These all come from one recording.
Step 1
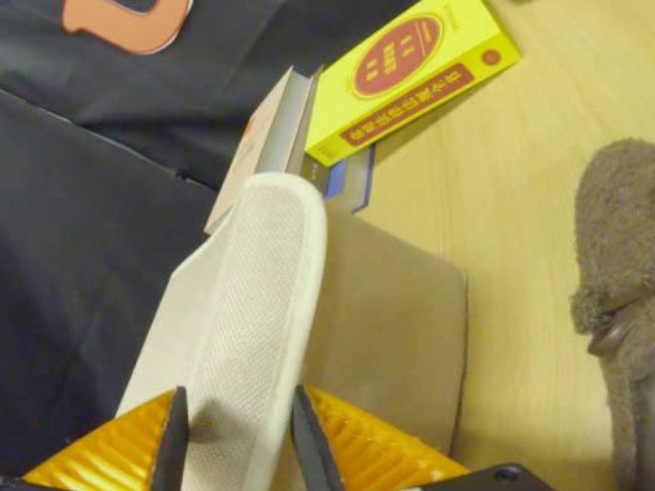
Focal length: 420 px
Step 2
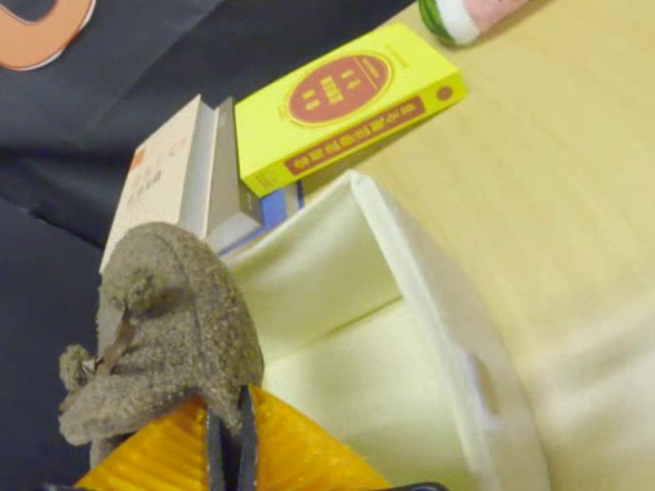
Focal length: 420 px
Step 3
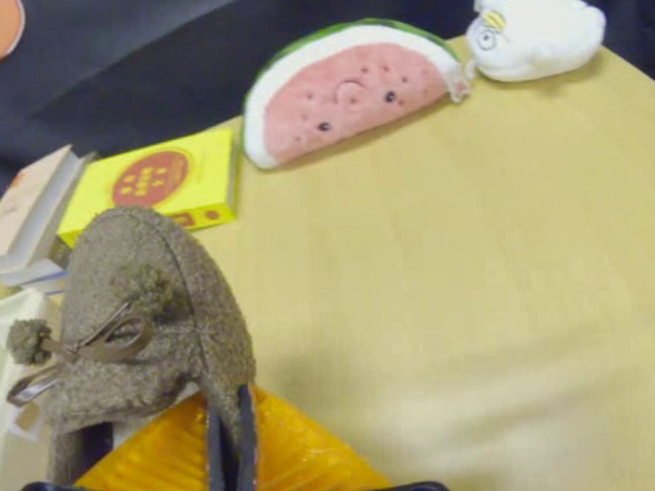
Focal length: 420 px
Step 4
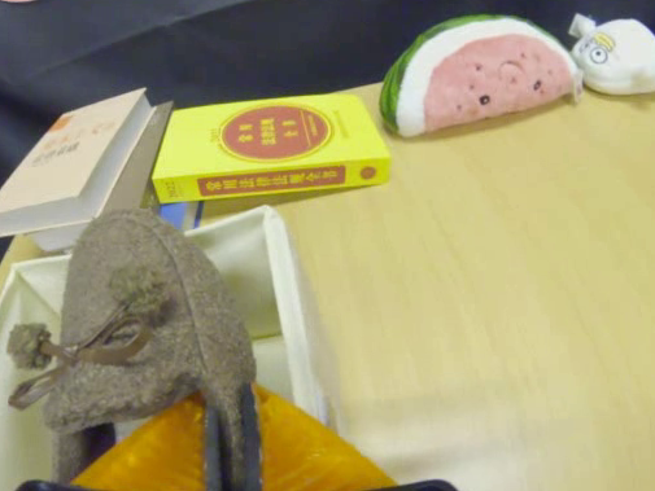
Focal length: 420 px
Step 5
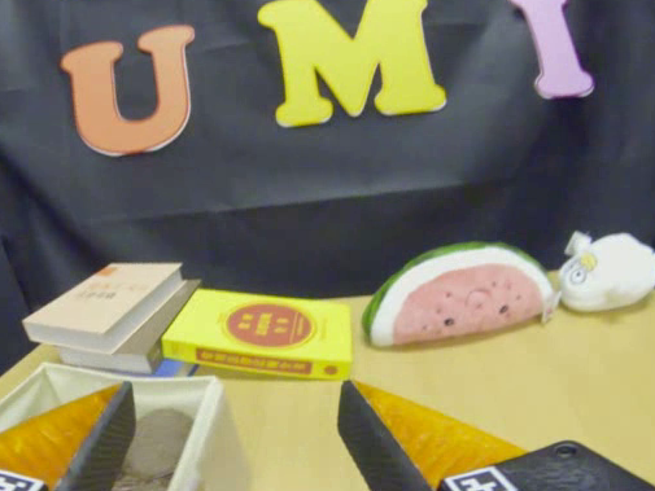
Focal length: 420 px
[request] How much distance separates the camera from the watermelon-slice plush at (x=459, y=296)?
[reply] 58.0 centimetres
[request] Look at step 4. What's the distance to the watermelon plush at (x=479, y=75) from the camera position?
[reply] 45.2 centimetres
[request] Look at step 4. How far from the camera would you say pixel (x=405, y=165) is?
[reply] 49.5 centimetres
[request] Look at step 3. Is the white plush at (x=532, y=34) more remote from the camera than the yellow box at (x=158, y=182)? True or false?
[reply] false
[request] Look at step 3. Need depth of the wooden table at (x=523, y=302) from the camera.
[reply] 30.9 centimetres
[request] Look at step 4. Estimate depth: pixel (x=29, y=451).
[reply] 18.2 centimetres
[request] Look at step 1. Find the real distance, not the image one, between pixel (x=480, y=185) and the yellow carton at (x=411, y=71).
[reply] 16.2 centimetres
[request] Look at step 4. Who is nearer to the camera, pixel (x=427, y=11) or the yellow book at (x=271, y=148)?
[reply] the yellow book at (x=271, y=148)
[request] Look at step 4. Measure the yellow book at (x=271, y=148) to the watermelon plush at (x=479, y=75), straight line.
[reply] 27.9 centimetres
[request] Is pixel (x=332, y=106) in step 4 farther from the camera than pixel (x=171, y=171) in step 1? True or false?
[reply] false
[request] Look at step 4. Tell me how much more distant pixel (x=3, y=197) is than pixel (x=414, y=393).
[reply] 10.4 centimetres
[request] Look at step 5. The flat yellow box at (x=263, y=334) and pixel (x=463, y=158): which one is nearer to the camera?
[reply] the flat yellow box at (x=263, y=334)
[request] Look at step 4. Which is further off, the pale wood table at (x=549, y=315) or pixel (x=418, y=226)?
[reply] pixel (x=418, y=226)
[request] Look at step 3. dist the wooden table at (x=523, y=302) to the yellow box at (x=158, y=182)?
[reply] 47.1 centimetres
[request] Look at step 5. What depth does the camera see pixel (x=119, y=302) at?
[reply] 55.3 centimetres
